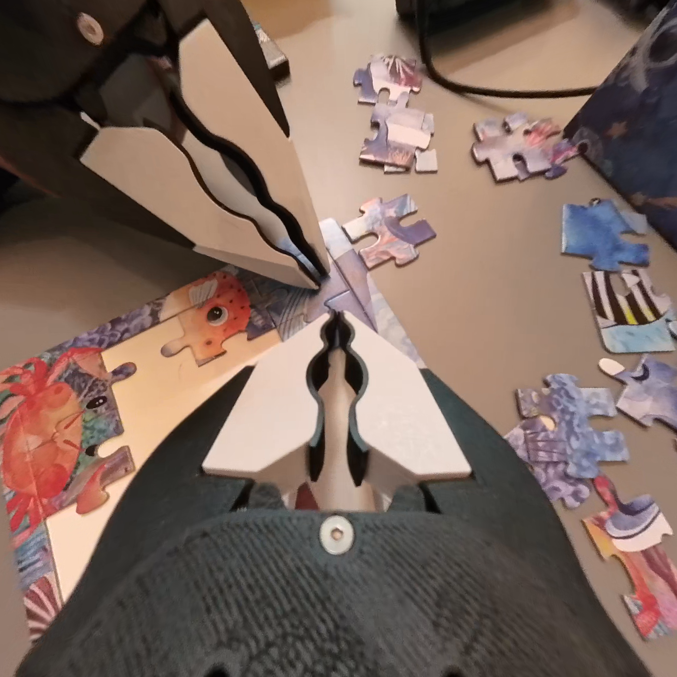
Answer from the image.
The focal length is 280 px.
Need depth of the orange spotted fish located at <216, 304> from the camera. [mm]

164 millimetres

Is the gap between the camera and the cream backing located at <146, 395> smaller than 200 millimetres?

yes

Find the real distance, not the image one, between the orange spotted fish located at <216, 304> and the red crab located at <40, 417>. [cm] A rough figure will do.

11 centimetres

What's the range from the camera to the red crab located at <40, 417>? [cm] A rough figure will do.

15 centimetres

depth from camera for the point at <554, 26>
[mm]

211 millimetres

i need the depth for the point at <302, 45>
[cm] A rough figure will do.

22 centimetres

